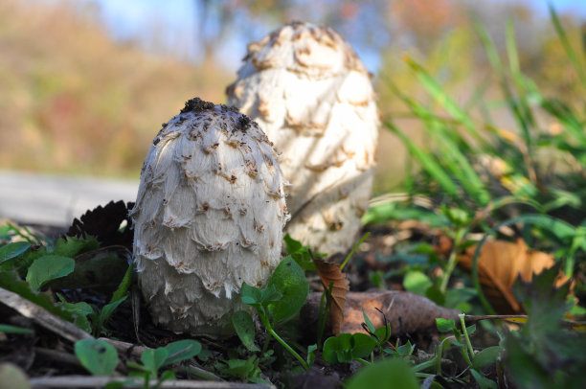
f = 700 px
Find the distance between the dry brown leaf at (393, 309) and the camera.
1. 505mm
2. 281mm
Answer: 2.
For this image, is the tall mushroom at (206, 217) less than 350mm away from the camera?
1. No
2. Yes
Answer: 2.
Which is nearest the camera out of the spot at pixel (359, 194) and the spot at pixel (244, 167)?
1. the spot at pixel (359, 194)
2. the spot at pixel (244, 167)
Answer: 2.
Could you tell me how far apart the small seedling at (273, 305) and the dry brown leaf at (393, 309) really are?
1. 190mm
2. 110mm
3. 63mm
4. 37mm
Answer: 3.
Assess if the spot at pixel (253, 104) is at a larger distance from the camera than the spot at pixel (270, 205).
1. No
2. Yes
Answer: 2.
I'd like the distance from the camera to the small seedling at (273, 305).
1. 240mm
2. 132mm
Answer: 1.
